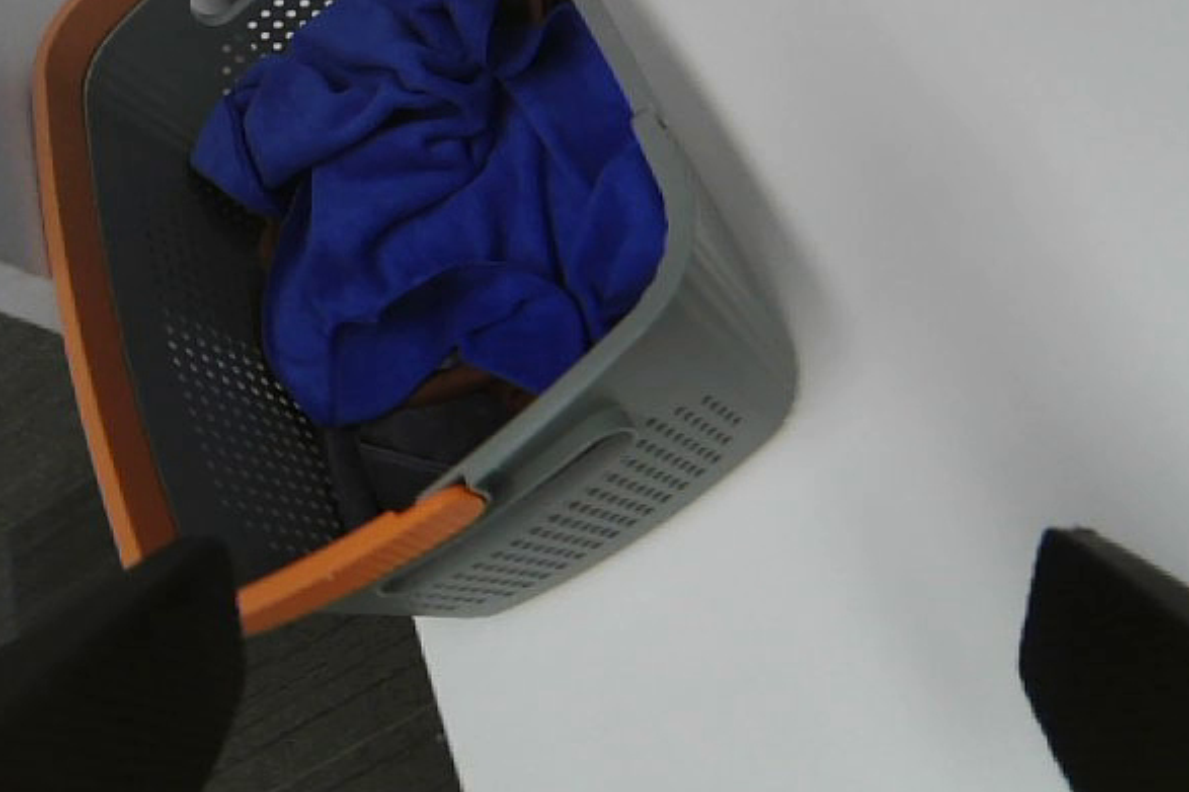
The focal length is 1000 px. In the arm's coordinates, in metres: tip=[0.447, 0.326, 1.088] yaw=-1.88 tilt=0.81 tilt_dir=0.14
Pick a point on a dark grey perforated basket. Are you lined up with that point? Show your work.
Dark grey perforated basket: at (687, 385)
Spot straight below the gripper: (961, 679)
Error right in the picture ≈ -0.077 m
Error up in the picture ≈ 0.104 m
Picture right, in the arm's axes = (cos(yaw), sin(yaw)) = (cos(-1.88), sin(-1.88)) = (-0.304, -0.953)
Picture up, in the arm's axes = (-sin(yaw), cos(yaw)) = (0.953, -0.304)
Move = error right * picture right + error up * picture up = -0.077 * (-0.304, -0.953) + 0.104 * (0.953, -0.304) = (0.123, 0.042) m
Goal = tip + move = (0.447, 0.326) + (0.123, 0.042) = (0.570, 0.368) m
Length of the move = sqrt(0.123^2 + 0.042^2) = 0.130 m
Lined up (within 0.02 m)? 0.130 >= 0.02, so no
